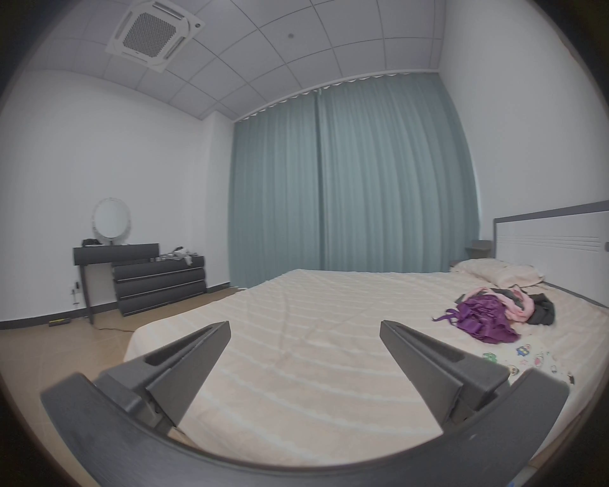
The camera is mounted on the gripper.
Operator: ok so the spot at pixel column 400, row 233 and the spot at pixel column 281, row 254, which one is further away from the camera in this shot
A) the spot at pixel column 281, row 254
B) the spot at pixel column 400, row 233
Robot: A) the spot at pixel column 281, row 254
Operator: What depth would a depth sensor at the camera report for the spot at pixel column 282, row 260?
A) 30 cm
B) 203 cm
C) 57 cm
D) 108 cm
Robot: B) 203 cm
Operator: Could you estimate how far the spot at pixel column 207, row 132 is from the camera?
A) 57 cm
B) 408 cm
C) 110 cm
D) 212 cm
Robot: D) 212 cm
Operator: Looking at this photo, would you say the spot at pixel column 371, row 382 is nearer to the camera than the spot at pixel column 225, row 210?
A) No
B) Yes
Robot: B) Yes
Operator: How far is it from the spot at pixel column 371, row 382 over to the spot at pixel column 281, row 254?
A) 183 cm
B) 746 cm
C) 292 cm
D) 467 cm
Robot: A) 183 cm
Operator: How much distance lies between the spot at pixel column 400, row 233 and the spot at pixel column 207, row 132, point to point?
A) 593 cm
B) 2135 cm
C) 1125 cm
D) 313 cm
Robot: D) 313 cm
